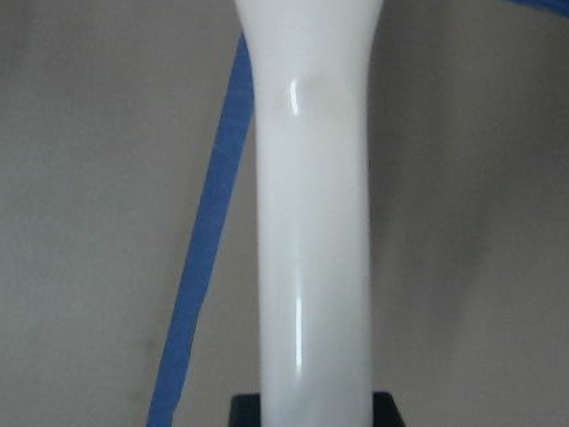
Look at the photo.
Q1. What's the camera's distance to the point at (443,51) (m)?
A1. 0.210 meters.

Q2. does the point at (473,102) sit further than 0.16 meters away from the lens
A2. Yes.

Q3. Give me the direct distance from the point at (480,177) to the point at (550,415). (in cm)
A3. 9.5 centimeters.

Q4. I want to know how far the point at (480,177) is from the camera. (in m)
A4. 0.220 meters.

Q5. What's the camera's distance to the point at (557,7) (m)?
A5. 0.209 meters.

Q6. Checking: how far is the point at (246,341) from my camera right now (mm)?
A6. 226 millimeters.

